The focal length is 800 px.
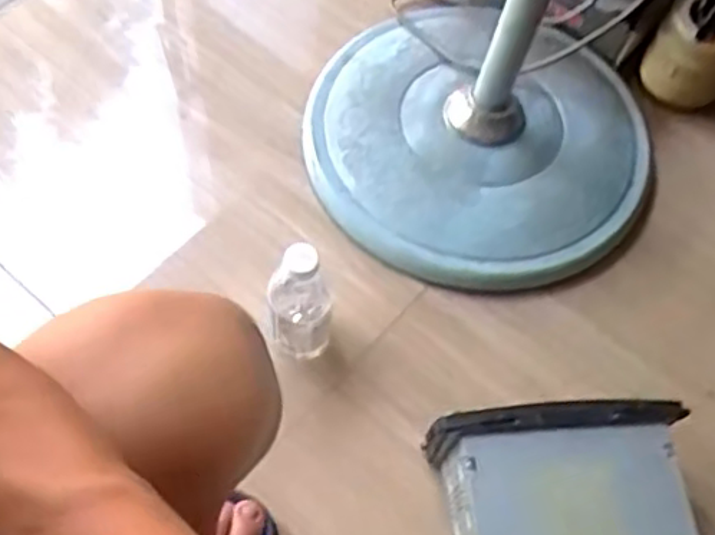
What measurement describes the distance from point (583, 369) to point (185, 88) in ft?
1.93

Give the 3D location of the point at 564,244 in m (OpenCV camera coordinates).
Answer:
(0.218, -0.023, 0.874)

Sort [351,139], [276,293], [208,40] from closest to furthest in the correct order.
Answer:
1. [276,293]
2. [351,139]
3. [208,40]

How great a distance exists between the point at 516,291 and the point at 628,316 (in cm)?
12.0

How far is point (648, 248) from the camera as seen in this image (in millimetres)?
915

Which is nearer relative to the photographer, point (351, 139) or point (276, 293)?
point (276, 293)

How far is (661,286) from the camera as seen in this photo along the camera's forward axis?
0.90 meters

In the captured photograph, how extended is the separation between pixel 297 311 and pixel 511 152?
0.29m

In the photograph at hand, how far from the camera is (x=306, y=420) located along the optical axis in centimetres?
78.0

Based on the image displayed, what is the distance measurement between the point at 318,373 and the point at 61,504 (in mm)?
584

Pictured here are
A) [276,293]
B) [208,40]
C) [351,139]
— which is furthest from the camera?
[208,40]

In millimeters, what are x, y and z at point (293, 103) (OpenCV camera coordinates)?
(-78, -192, 958)

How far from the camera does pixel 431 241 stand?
2.827ft

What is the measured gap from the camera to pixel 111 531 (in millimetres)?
219

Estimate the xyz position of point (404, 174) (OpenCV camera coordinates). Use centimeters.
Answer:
(4.8, -9.9, 87.9)

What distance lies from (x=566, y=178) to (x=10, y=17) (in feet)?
2.19

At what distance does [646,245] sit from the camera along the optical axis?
0.92 m

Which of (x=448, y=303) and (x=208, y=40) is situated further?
(x=208, y=40)

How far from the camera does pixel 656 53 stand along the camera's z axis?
0.96 metres

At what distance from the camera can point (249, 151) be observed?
3.103 ft

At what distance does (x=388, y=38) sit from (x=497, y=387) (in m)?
0.44

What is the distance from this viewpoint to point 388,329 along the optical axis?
83.9cm
